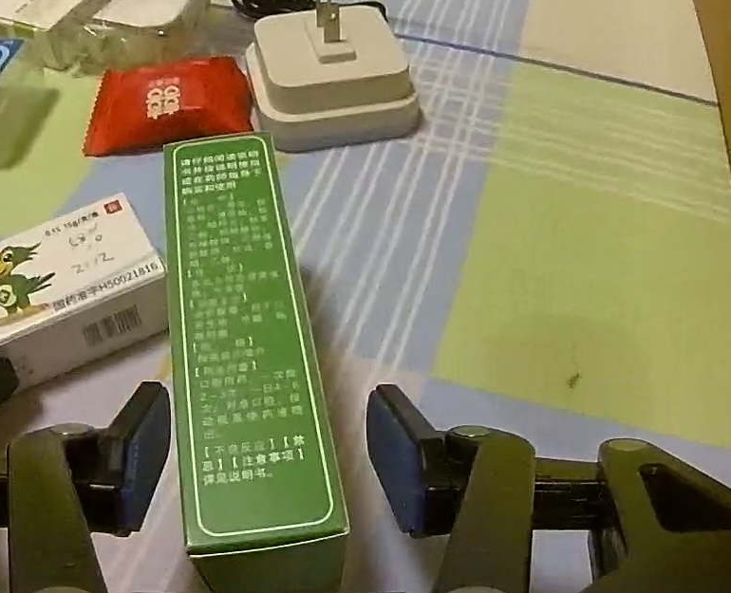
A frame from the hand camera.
the point at <496, 556> further from lens than the point at <665, 113>
True or false?
False.
Which lies at the greater depth: the point at <168, 172> or the point at <12, 163>?
The point at <12, 163>.
The point at <12, 163> and the point at <155, 7>: distance?
90 mm.
Is the point at <396, 120> at a shallower depth than the point at <677, 61>? True or false?
True.
